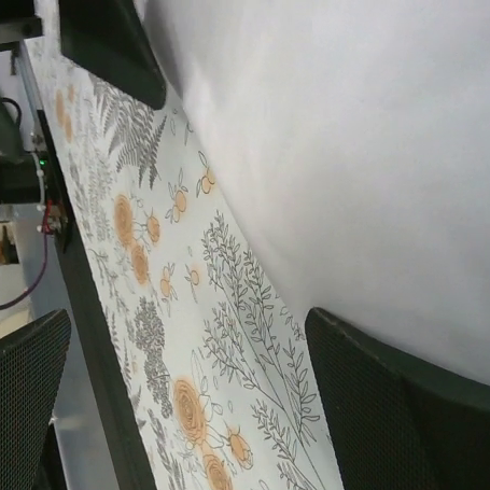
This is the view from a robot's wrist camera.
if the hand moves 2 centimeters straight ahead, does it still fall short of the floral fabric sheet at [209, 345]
Yes.
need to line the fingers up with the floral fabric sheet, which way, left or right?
Right.
